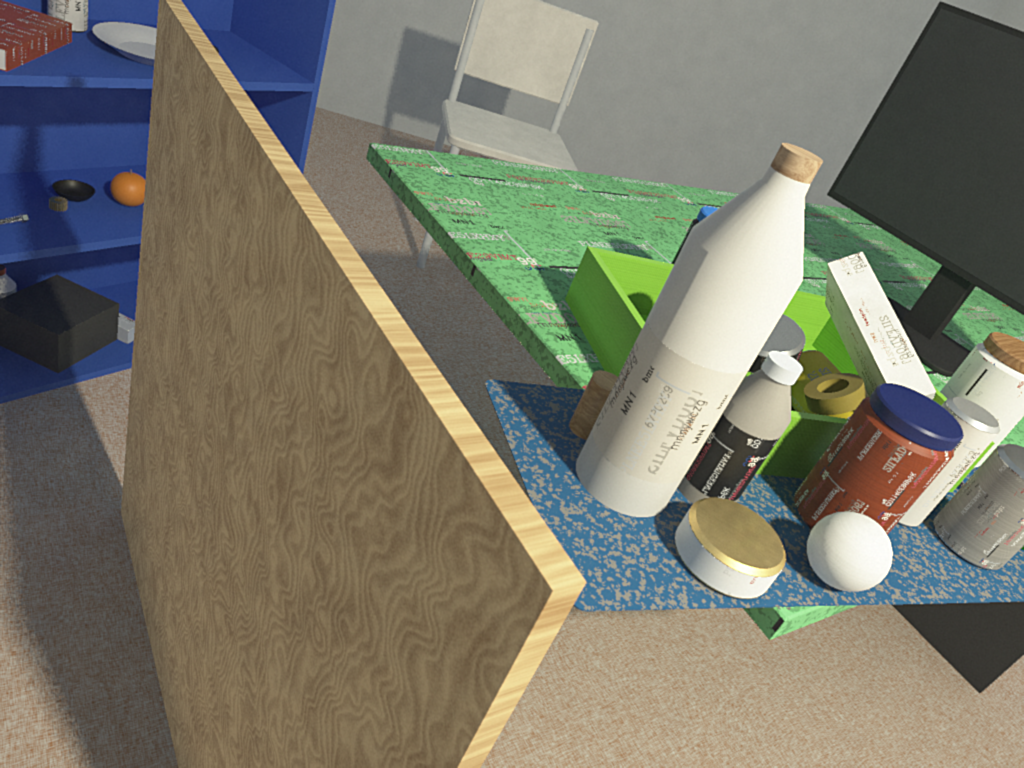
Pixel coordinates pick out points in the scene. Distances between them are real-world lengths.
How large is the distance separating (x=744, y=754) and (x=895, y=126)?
45.19 inches

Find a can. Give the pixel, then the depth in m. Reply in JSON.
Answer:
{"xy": [729, 548], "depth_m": 0.603}

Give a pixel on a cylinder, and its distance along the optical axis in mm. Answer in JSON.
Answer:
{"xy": [592, 403], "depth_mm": 702}

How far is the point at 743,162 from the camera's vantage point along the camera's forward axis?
13.073 feet

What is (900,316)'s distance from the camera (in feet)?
4.327

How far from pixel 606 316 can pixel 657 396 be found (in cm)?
27.2

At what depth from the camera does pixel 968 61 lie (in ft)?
3.875

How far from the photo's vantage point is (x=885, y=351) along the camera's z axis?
31.13 inches

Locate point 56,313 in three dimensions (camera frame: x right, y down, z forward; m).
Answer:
(-0.959, -0.148, 1.618)

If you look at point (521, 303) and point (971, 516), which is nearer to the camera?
point (971, 516)

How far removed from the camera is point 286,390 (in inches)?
25.00

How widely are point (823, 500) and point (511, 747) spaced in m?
0.823

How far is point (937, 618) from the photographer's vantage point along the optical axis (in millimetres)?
1856

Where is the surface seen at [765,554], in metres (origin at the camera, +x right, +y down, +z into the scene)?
(0.202, 0.136, 0.612)

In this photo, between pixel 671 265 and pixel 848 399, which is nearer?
pixel 848 399

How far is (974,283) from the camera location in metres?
1.199

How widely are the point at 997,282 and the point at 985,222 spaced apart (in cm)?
9.4

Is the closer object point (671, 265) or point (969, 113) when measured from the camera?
point (671, 265)

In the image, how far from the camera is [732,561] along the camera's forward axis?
1.943ft
